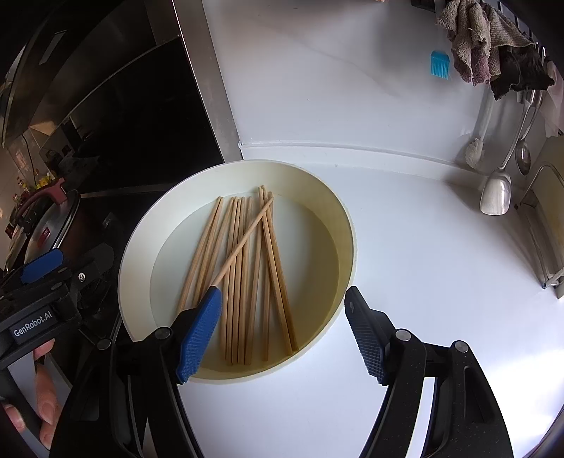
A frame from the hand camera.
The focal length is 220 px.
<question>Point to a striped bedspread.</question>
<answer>I don't see a striped bedspread.</answer>
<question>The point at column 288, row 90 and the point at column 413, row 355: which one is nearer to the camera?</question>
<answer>The point at column 413, row 355.</answer>
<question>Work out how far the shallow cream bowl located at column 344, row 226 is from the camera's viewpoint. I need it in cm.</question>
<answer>Approx. 22.6 cm.</answer>
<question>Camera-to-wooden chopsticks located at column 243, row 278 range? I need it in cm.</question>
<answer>Approx. 25.0 cm.</answer>
